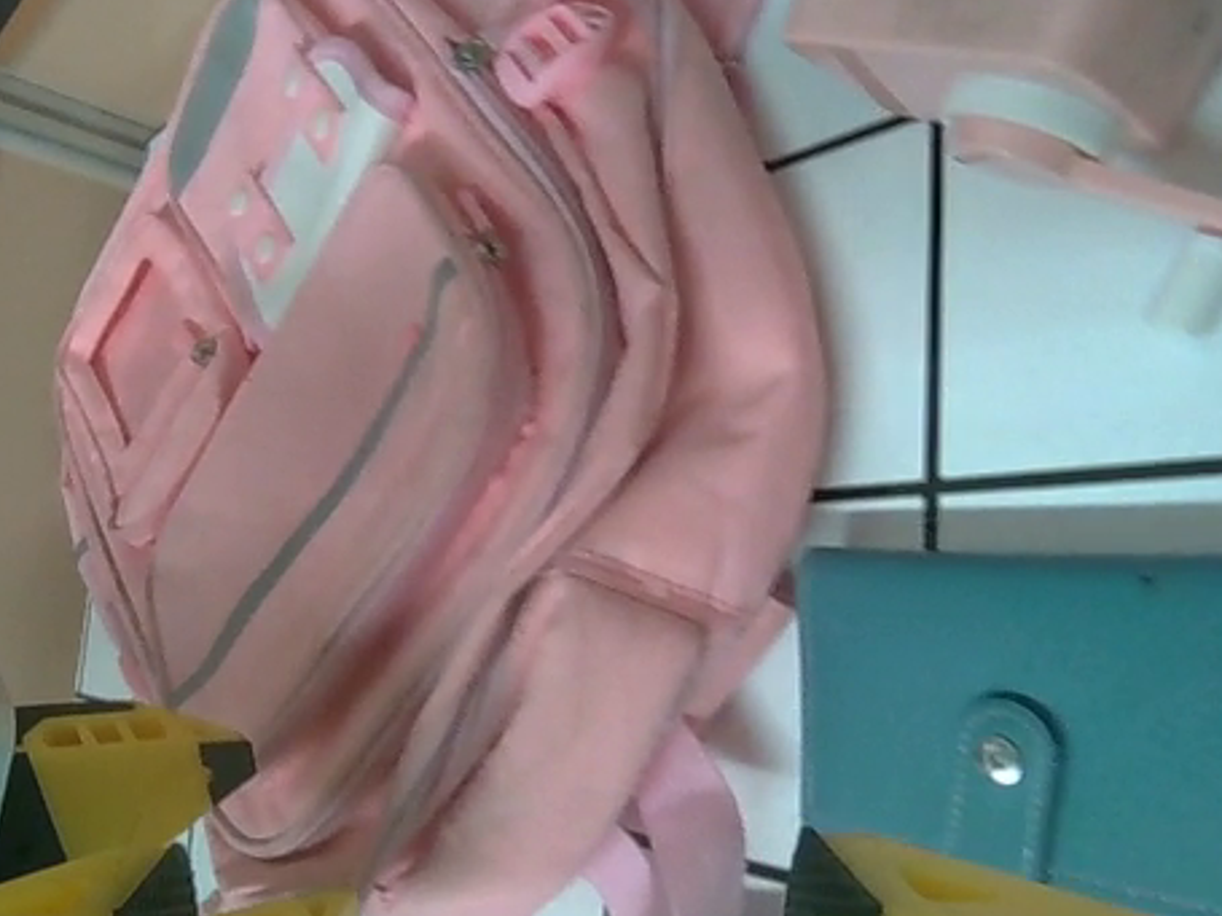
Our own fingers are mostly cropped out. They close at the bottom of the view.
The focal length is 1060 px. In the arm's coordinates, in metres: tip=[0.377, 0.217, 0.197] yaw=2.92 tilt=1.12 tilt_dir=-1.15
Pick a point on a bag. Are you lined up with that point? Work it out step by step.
Bag: pixel (447, 380)
Where the gripper would land if it went straight down: (1207, 873)
Offset right in the image ≈ -0.152 m
Offset up in the image ≈ 0.143 m
Image right, in the arm's axes = (cos(yaw), sin(yaw)) = (cos(2.92), sin(2.92)) = (-0.976, 0.220)
Image up, in the arm's axes = (-sin(yaw), cos(yaw)) = (-0.220, -0.976)
Move = offset right × image right + offset up × image up = -0.152 × (-0.976, 0.220) + 0.143 × (-0.220, -0.976) = (0.117, -0.173) m
Target = tip + move = (0.377, 0.217) + (0.117, -0.173) = (0.494, 0.044) m
Distance to move = √(0.117² + (-0.173)²) = 0.209 m
Lined up (within 0.02 m)? 0.209 ≥ 0.02, so no
